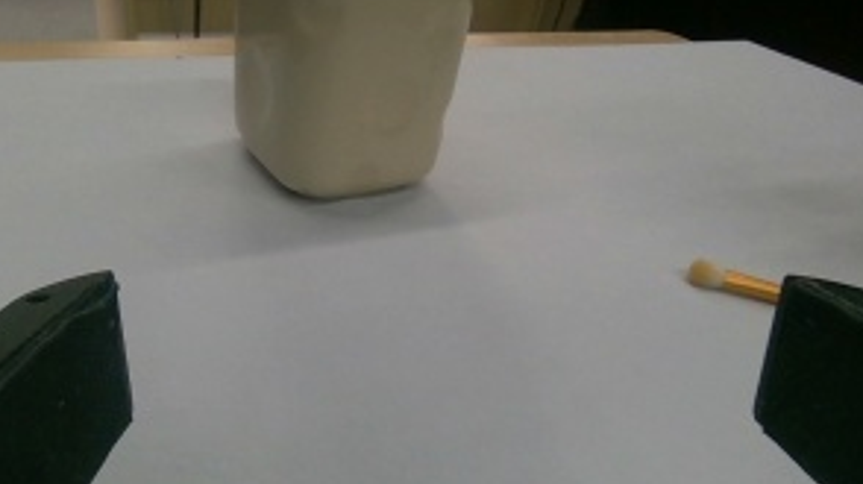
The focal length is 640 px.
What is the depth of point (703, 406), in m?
0.217
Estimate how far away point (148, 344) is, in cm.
20.5
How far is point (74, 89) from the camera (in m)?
0.350
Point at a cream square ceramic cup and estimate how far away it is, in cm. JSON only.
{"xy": [356, 60], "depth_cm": 24.0}
